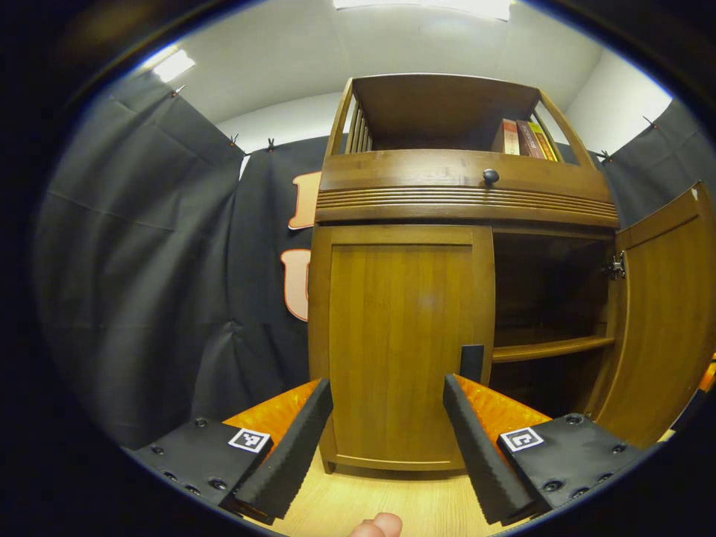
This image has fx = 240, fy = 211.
Question: The spot at pixel (291,330) and the spot at pixel (550,294): which one is nearer to the camera?
Answer: the spot at pixel (550,294)

Question: The spot at pixel (547,309) and the spot at pixel (253,221): which one is nearer to the camera?
Answer: the spot at pixel (547,309)

Question: The spot at pixel (289,145) and the spot at pixel (367,438): which one is nearer to the camera?
Answer: the spot at pixel (367,438)

Question: Distance of the spot at pixel (293,142) from the lens in centimetres?
Answer: 115.0 centimeters

Question: Tell me the distance between the spot at pixel (253,221) and the spot at pixel (289,145). (Unit: centimetres)
Answer: 54.0 centimeters

